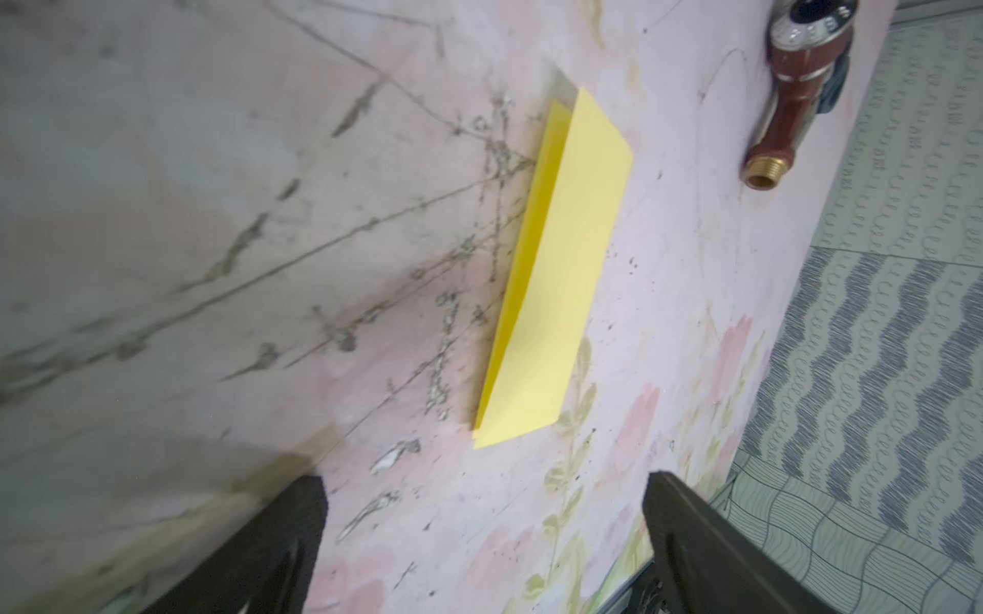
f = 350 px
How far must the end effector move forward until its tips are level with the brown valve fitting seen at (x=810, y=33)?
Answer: 184 millimeters.
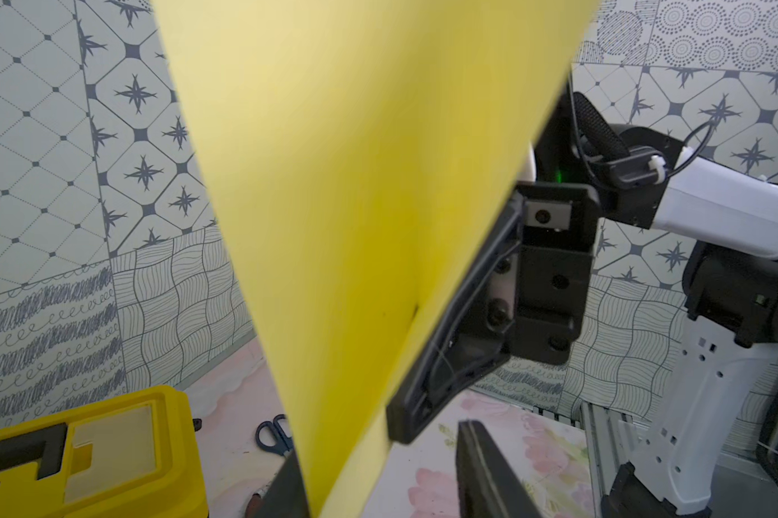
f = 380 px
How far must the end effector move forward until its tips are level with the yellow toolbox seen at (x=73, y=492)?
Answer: 138 millimeters.
